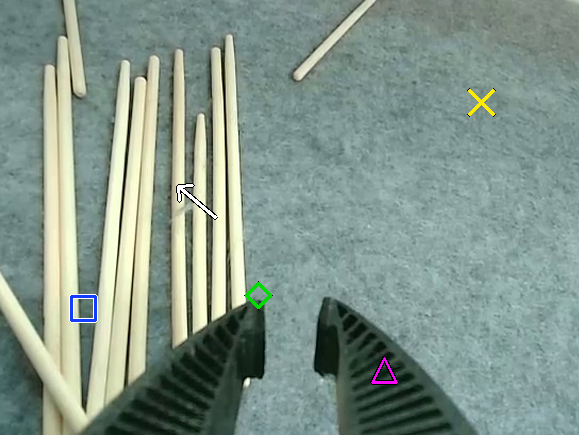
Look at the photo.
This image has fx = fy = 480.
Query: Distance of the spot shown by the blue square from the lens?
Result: Around 17.5 cm
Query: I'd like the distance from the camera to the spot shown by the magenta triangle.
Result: Around 9.8 cm
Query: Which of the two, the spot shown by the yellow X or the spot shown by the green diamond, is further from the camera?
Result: The spot shown by the yellow X
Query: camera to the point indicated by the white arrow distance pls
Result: Around 21.3 cm
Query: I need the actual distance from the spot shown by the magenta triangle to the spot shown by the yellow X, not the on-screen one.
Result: Around 26.3 cm
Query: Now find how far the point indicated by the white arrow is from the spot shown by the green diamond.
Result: Around 6.1 cm
